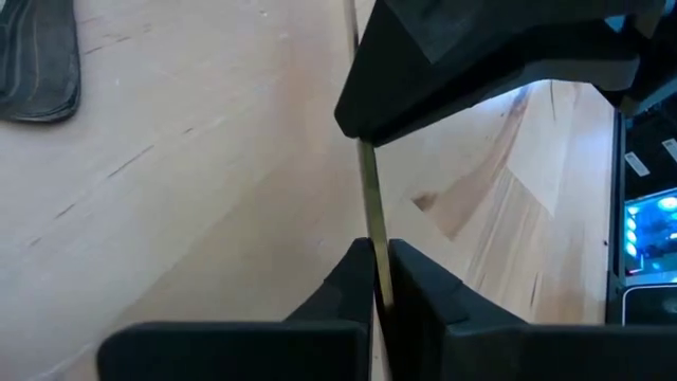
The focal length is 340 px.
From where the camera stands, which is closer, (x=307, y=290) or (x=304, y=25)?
(x=307, y=290)

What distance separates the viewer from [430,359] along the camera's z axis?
0.06 m

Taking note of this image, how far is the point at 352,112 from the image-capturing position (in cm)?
9.0

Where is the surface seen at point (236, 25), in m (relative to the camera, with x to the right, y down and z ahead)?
(-0.033, -0.053, 0.107)

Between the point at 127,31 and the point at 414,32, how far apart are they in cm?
7.4

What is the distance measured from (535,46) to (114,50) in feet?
0.34

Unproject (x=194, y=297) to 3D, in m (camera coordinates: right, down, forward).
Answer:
(-0.033, 0.023, 0.076)

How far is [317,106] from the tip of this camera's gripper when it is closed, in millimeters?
51

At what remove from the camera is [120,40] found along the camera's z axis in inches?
3.43

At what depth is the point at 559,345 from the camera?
3.5 centimetres

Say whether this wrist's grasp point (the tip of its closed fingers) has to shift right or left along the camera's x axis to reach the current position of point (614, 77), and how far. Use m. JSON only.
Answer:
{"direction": "right", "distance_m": 0.064}

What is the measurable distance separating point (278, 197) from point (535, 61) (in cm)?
7.3

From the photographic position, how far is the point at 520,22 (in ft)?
0.22

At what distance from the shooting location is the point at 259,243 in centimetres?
8.7

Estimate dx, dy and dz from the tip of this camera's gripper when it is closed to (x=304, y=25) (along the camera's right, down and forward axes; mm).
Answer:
(-24, -79, 13)

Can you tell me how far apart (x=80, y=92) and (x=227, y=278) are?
5.5 cm

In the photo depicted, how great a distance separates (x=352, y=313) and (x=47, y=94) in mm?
80

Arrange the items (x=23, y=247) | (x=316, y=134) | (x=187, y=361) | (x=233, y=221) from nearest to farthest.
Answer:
(x=187, y=361), (x=23, y=247), (x=233, y=221), (x=316, y=134)

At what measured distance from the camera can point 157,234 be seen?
0.08 meters

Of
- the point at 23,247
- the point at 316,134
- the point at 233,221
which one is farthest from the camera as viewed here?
the point at 316,134

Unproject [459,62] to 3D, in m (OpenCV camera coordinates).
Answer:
(0.027, -0.030, 0.079)

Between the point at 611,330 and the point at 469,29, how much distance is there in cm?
5.6

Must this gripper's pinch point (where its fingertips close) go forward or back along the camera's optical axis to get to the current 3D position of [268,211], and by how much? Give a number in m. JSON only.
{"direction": "back", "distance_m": 0.018}

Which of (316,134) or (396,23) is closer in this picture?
(396,23)

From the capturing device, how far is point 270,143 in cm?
9.9

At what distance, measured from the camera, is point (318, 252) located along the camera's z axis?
0.310 feet

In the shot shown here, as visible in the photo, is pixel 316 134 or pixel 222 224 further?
pixel 316 134
